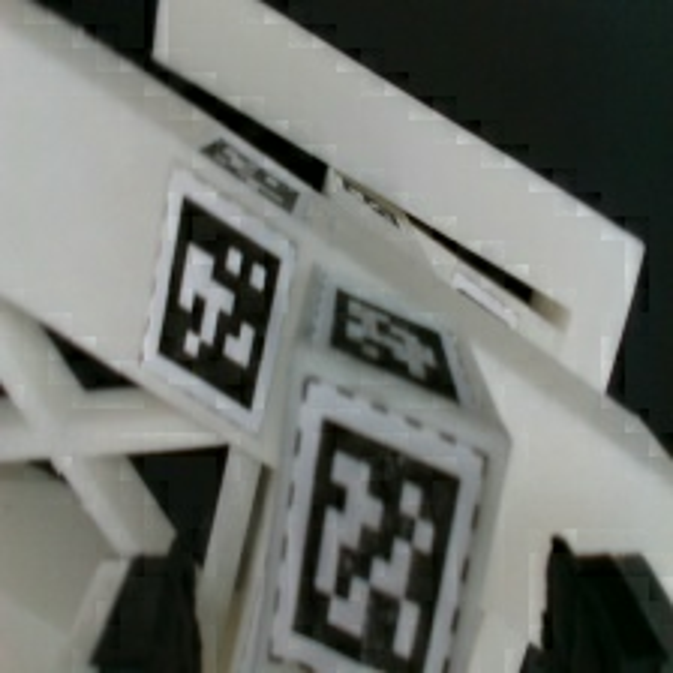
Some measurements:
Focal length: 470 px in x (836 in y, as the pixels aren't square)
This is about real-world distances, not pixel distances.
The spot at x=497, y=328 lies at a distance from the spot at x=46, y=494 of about 12.3 centimetres.
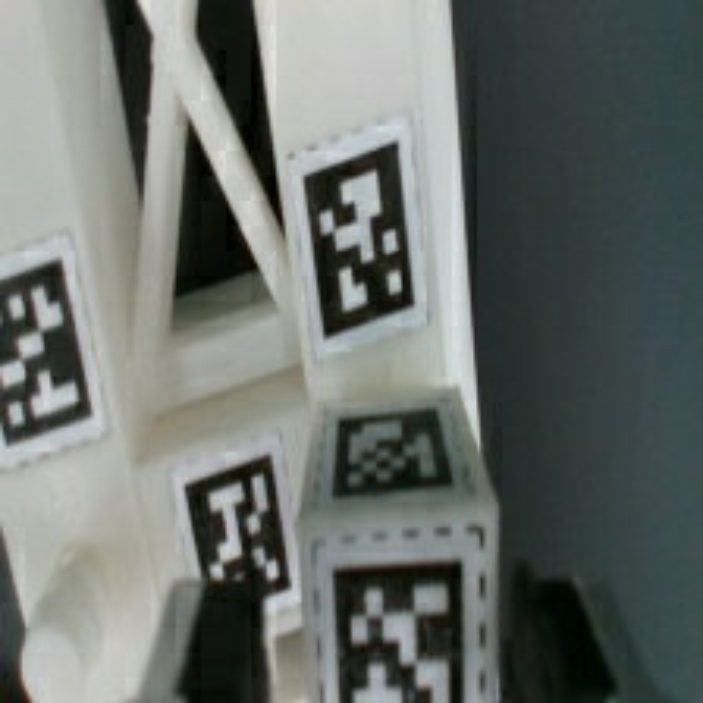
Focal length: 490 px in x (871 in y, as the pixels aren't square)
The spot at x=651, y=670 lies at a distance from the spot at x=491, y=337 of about 13.2 centimetres.
